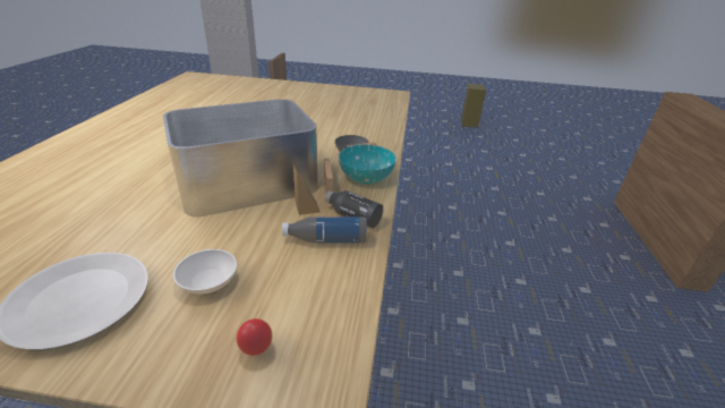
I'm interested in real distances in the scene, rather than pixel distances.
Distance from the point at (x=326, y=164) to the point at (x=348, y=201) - 166 millimetres
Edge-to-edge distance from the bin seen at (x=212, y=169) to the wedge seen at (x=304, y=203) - 29 millimetres
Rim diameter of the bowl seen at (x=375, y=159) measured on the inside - 160 millimetres
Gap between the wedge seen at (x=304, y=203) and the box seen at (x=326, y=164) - 27 millimetres
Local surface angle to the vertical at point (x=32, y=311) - 89°
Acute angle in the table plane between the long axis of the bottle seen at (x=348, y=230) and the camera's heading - 85°
